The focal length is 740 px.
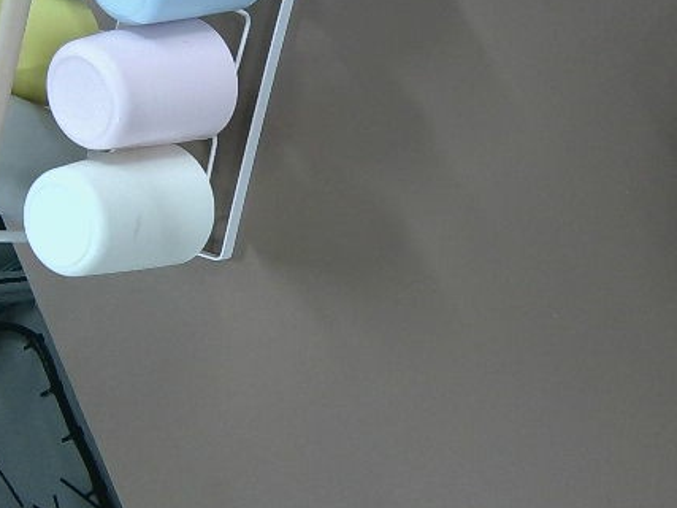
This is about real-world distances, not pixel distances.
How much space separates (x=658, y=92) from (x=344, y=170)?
204mm

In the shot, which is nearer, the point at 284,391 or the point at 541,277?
the point at 541,277

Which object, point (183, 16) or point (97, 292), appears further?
point (97, 292)

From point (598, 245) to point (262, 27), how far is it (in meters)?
0.272

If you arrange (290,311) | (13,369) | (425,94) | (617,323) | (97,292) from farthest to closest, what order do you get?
(13,369)
(97,292)
(290,311)
(425,94)
(617,323)

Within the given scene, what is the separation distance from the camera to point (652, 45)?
1.407 feet

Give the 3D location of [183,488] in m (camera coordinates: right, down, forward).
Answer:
(-0.114, 0.172, 0.558)

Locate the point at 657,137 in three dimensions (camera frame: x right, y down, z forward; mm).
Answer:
(190, -69, 431)

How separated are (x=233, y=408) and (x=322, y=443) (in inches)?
2.80

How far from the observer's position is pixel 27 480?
4.997ft

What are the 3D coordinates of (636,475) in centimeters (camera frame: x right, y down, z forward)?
(17.9, 13.3, 44.6)

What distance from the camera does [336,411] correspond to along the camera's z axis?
513 millimetres

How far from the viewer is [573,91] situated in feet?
1.464

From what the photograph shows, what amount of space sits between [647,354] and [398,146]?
0.201m

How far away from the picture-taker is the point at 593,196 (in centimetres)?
44.5

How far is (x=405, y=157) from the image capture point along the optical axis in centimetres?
48.6

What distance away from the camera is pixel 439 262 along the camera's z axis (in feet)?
1.580

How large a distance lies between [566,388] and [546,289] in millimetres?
62

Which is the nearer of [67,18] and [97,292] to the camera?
[67,18]

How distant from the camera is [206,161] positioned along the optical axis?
535 mm

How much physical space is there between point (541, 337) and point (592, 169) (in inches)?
4.28

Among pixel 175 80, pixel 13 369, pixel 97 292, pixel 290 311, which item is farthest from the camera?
pixel 13 369

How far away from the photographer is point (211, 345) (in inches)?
21.44
